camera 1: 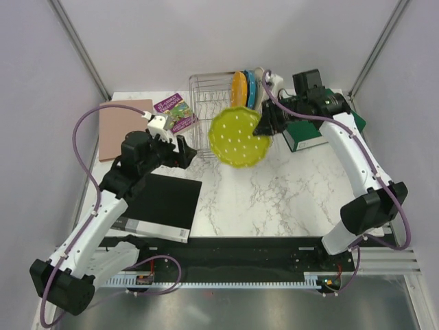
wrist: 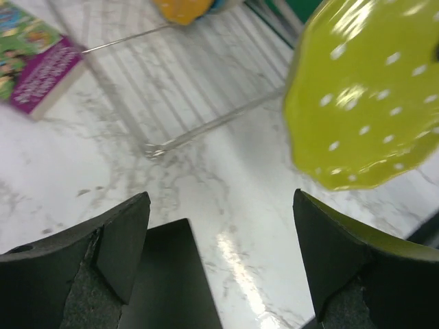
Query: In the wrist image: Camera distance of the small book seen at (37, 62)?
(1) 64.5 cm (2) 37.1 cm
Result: (2) 37.1 cm
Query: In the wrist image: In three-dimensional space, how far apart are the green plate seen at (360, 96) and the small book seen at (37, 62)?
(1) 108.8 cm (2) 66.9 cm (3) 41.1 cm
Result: (3) 41.1 cm
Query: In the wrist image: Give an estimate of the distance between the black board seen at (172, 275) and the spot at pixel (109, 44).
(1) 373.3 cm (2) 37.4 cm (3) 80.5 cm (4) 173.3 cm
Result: (2) 37.4 cm
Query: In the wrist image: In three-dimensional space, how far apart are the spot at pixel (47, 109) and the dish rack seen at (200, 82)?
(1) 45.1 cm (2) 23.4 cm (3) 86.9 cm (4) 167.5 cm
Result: (2) 23.4 cm
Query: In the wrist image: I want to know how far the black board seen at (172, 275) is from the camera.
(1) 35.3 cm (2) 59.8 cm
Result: (1) 35.3 cm
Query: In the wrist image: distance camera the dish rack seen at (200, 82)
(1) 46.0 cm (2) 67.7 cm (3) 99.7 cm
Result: (1) 46.0 cm
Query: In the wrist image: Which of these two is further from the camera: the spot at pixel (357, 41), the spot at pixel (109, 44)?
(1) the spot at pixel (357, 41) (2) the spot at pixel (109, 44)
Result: (2) the spot at pixel (109, 44)
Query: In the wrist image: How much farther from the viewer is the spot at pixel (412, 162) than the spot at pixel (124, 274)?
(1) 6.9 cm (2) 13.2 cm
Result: (2) 13.2 cm
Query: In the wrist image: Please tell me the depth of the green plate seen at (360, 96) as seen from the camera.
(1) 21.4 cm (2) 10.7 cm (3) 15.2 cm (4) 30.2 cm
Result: (1) 21.4 cm
